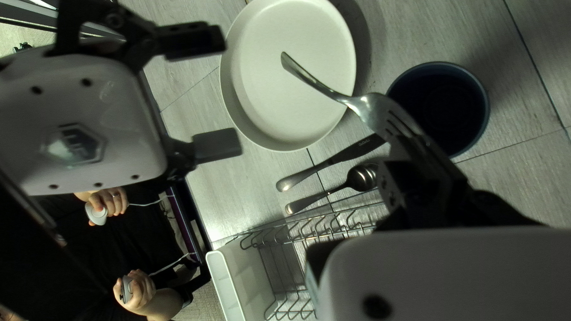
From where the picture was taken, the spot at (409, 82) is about 32.2 cm away.
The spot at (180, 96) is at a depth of 66.3 cm.
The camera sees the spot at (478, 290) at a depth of 6.9 cm.
